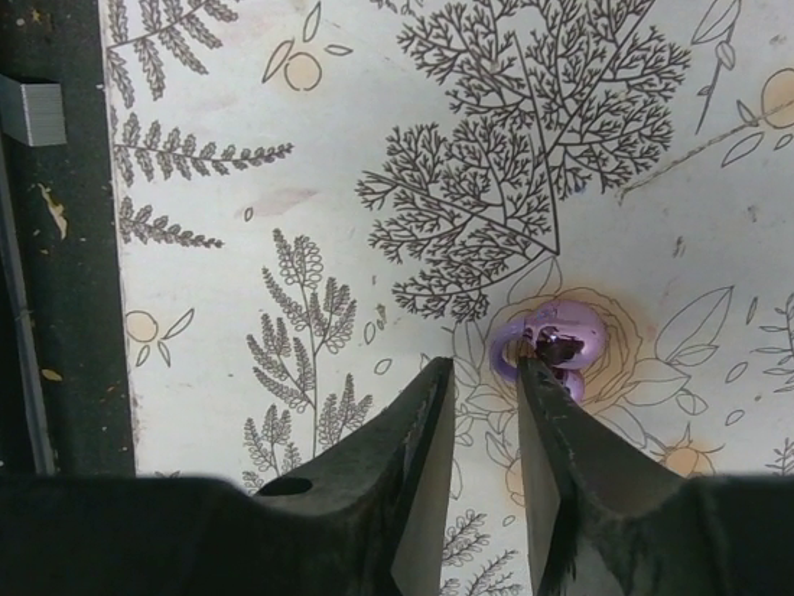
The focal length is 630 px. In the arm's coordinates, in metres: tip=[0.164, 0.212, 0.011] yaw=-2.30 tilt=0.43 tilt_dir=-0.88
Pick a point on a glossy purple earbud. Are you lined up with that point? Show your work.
Glossy purple earbud: at (560, 328)
Going straight down, the gripper lands at: (482, 350)
Offset right in the image ≈ 0.019 m
Offset up in the image ≈ 0.007 m
Image right, in the arm's axes = (cos(yaw), sin(yaw)) = (cos(-2.30), sin(-2.30)) = (-0.666, -0.746)
Image up, in the arm's axes = (-sin(yaw), cos(yaw)) = (0.746, -0.666)
Move = offset right × image right + offset up × image up = 0.019 × (-0.666, -0.746) + 0.007 × (0.746, -0.666) = (-0.007, -0.019) m
Goal = tip + move = (0.164, 0.212) + (-0.007, -0.019) = (0.157, 0.193) m
Length of the move = √((-0.007)² + (-0.019)²) = 0.02025 m
Lined up (within 0.02 m)? 0.02025 ≥ 0.02, so no
